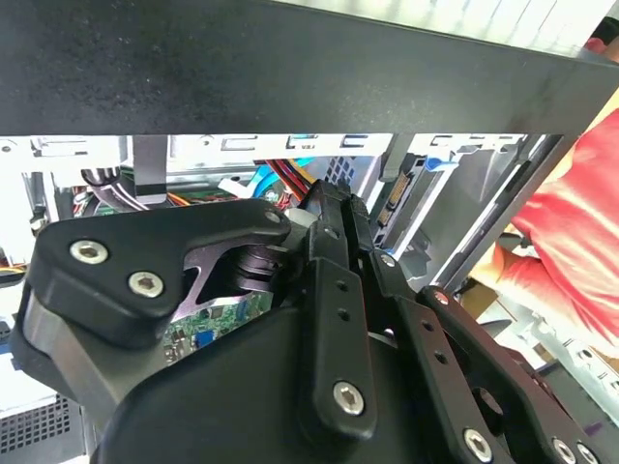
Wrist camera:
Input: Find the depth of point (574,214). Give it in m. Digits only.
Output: 0.663
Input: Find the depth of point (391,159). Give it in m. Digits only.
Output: 0.159
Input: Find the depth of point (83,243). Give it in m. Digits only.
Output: 0.074
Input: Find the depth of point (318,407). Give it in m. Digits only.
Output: 0.062
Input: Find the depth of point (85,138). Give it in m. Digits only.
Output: 0.097
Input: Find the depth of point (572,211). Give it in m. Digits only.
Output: 0.666
